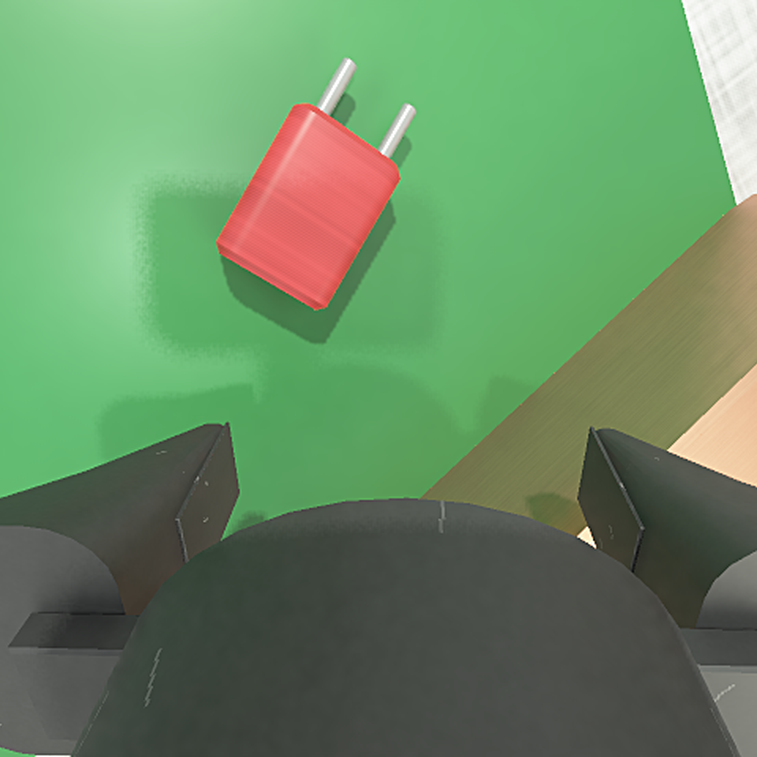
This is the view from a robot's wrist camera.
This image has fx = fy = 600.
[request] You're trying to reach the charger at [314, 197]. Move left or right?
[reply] left
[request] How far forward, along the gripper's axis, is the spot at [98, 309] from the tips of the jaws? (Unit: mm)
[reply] 48
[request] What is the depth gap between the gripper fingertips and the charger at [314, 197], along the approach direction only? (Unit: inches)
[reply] 2.1
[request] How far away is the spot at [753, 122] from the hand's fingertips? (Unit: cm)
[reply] 17.5
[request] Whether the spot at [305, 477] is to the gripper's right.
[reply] No
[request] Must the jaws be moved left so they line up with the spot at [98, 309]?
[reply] Yes
